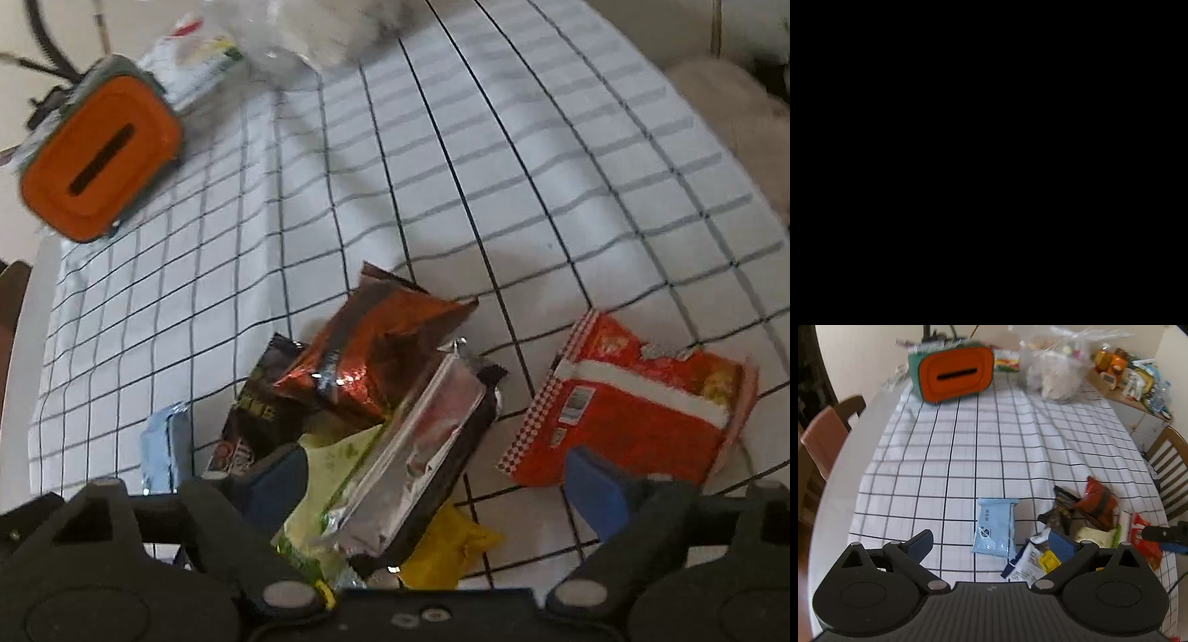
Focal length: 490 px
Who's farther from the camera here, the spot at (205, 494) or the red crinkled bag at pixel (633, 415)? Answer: The red crinkled bag at pixel (633, 415)
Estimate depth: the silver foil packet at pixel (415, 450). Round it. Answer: ~21 cm
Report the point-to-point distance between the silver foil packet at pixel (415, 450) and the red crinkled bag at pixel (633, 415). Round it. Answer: ~10 cm
